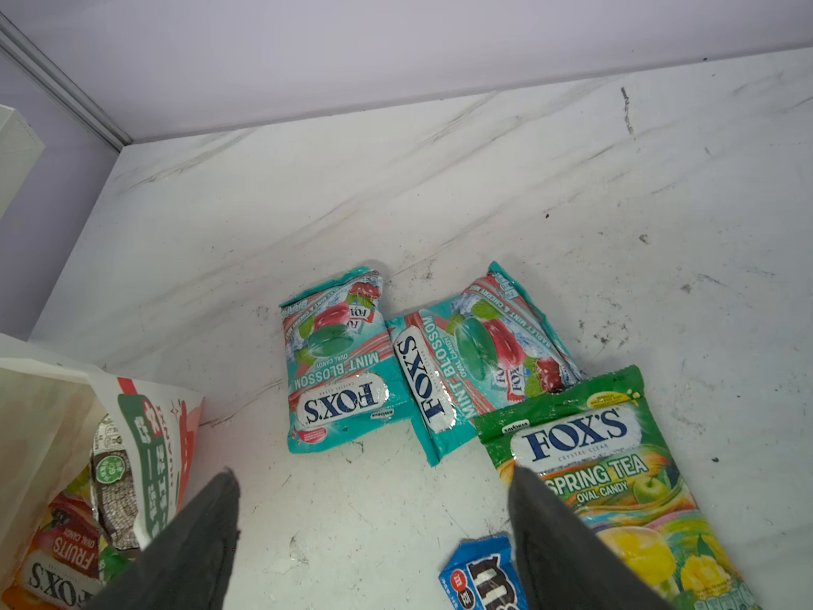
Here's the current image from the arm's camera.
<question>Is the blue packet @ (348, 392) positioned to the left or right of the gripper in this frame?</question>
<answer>Left.</answer>
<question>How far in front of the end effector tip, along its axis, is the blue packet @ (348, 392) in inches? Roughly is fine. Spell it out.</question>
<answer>Eight inches.</answer>
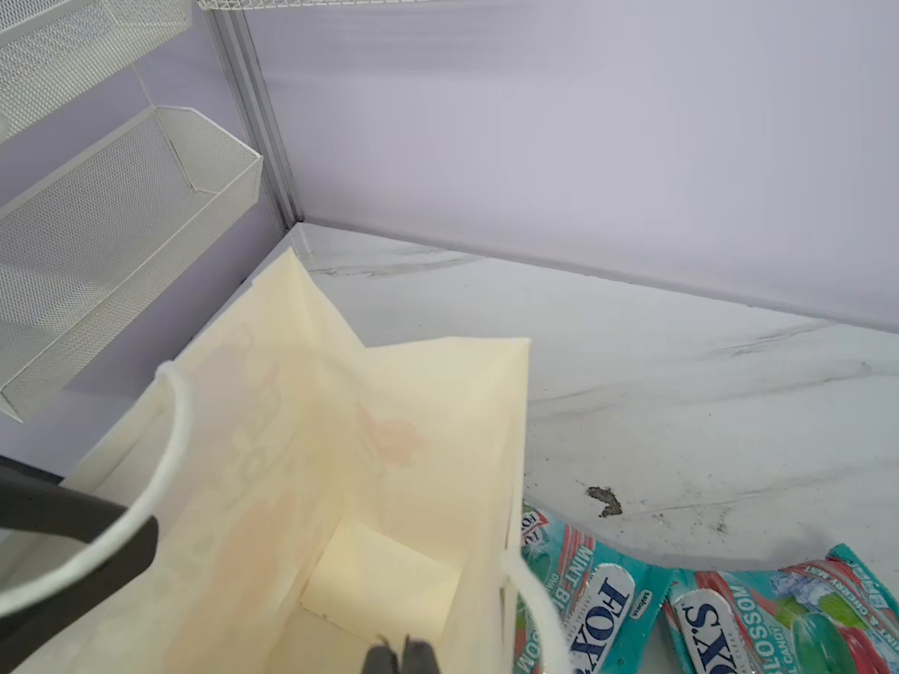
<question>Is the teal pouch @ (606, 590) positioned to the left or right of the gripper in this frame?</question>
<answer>Right.</answer>
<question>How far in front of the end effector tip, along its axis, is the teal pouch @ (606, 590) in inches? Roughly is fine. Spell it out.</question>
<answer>Eight inches.</answer>
